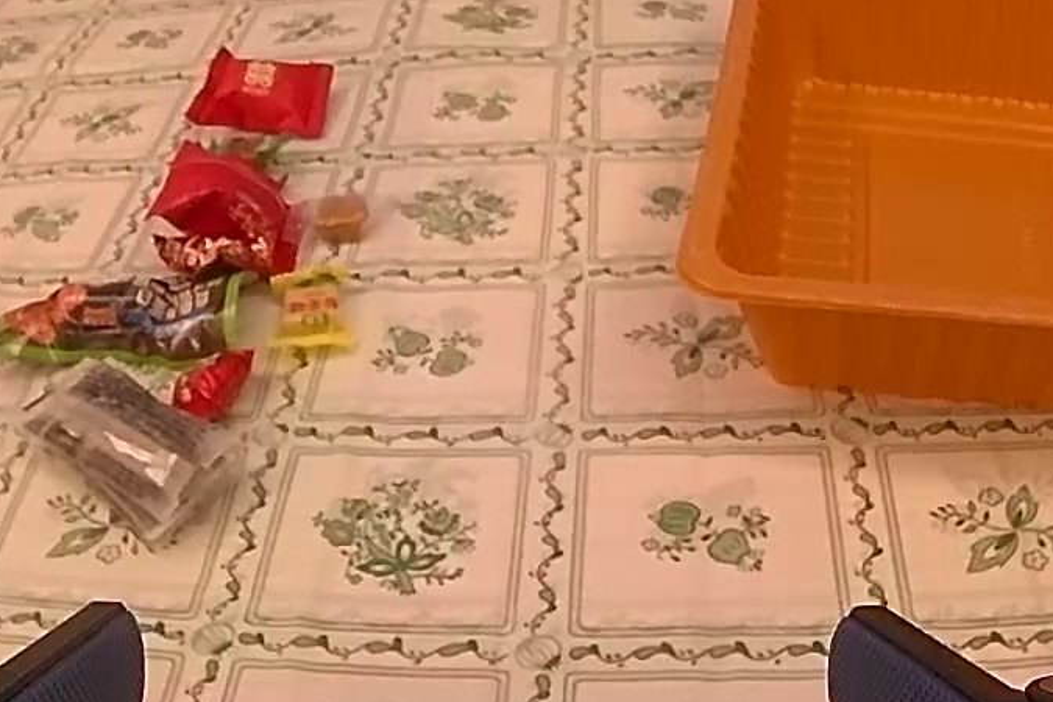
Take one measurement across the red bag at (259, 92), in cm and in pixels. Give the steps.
Real size: about 6.3 cm
Endpoints: (204, 85), (329, 103)
Size in pixels = sqrt((329 - 204)^2 + (103 - 85)^2) = 126 px
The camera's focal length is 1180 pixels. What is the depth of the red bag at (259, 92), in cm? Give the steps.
Distance = focal length * real size / size in pixels = 1180 * 6.3 / 126 = 59.0 cm
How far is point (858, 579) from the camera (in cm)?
34.1
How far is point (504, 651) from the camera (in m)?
0.338
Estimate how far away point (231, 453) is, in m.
0.409
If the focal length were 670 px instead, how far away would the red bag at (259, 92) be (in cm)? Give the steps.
Distance = focal length * real size / size in pixels = 670 * 6.3 / 126 = 33.5 cm
